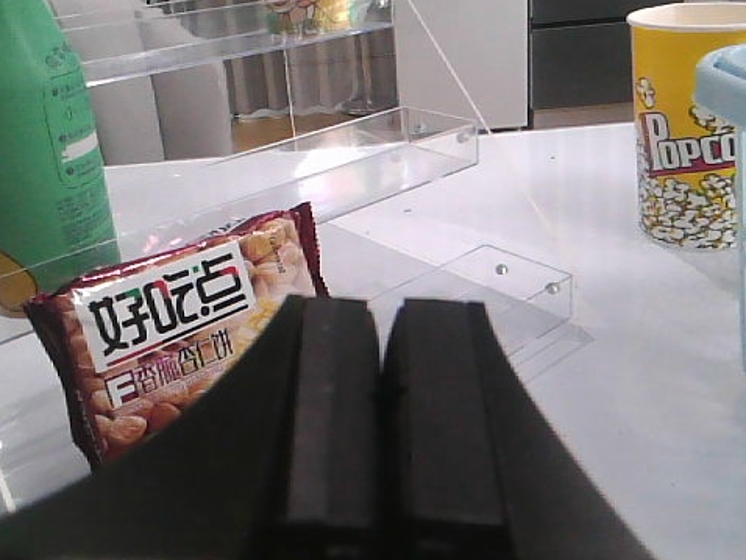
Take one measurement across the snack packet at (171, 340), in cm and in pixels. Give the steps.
Actual size ~ 13.1 cm
Opposite edges: (60, 381), (323, 285)
Apparent size = sqrt((323 - 60)**2 + (381 - 285)**2) = 280 px
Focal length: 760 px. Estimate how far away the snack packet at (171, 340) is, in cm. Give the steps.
Depth = focal length * actual size / apparent size = 760 * 13.1 / 280 = 35.6 cm
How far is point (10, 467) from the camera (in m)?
0.419
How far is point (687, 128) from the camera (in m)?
0.565
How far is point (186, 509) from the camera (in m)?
0.064
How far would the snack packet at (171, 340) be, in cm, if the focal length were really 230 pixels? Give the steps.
Depth = focal length * actual size / apparent size = 230 * 13.1 / 280 = 10.8 cm
